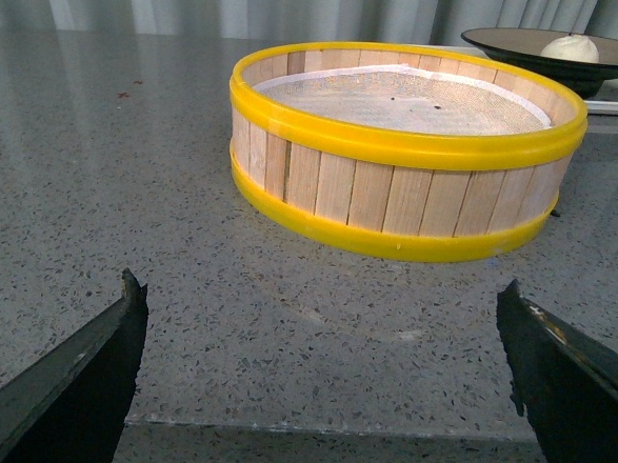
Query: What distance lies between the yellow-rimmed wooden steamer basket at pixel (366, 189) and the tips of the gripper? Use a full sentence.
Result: The straight-line distance between the gripper tips and the yellow-rimmed wooden steamer basket at pixel (366, 189) is 0.108 m.
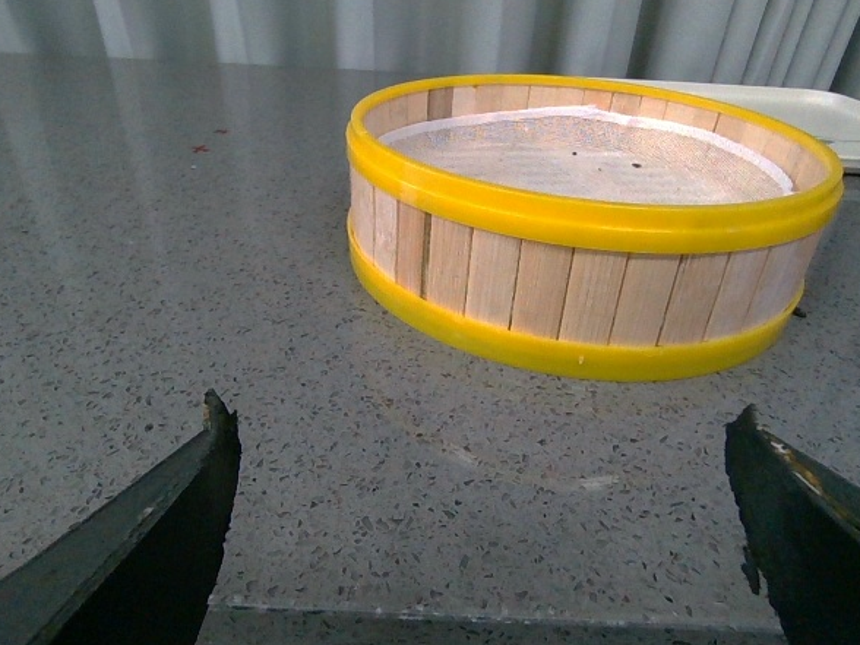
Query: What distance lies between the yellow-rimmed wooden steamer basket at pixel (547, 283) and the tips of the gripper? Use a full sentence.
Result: The straight-line distance between the gripper tips and the yellow-rimmed wooden steamer basket at pixel (547, 283) is 0.107 m.
